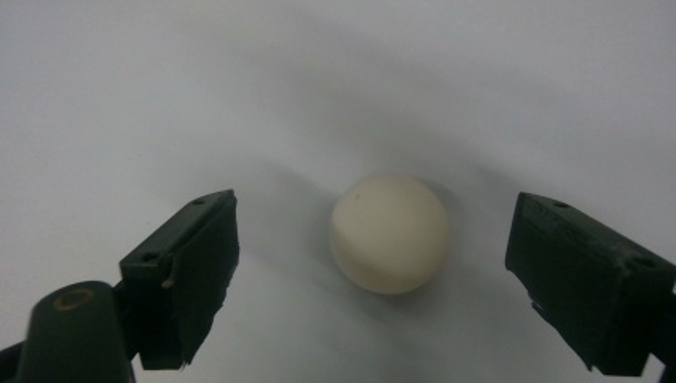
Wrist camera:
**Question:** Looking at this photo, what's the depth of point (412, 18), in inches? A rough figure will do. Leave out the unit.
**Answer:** 6

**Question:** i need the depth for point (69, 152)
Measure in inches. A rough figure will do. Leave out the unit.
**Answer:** 6

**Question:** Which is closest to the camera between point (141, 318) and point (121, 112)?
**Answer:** point (141, 318)

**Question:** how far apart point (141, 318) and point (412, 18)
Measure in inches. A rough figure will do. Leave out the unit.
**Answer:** 6

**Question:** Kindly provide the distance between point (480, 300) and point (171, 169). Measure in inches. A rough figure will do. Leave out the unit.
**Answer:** 5

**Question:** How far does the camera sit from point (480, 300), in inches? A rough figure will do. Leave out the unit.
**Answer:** 5

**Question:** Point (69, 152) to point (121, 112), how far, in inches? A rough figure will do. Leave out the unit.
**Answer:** 1

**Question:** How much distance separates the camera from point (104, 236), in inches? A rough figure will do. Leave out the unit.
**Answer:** 6

